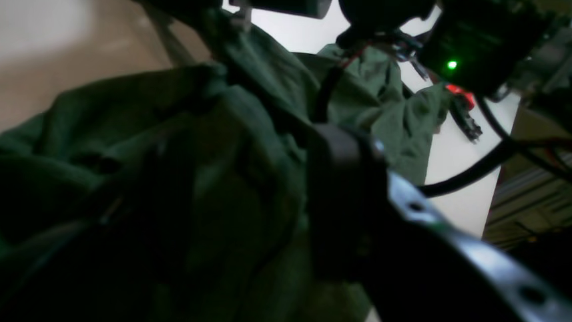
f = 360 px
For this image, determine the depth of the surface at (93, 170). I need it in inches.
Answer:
Approximately 7.8 inches
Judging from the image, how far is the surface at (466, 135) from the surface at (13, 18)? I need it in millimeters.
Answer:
Approximately 575 millimeters
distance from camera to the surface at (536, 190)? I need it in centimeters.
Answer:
Approximately 74.6 centimeters
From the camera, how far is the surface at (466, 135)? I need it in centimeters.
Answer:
Approximately 57.9 centimeters
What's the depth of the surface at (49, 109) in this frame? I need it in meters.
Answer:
Approximately 0.206 meters
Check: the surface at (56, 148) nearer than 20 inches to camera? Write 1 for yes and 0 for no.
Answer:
1
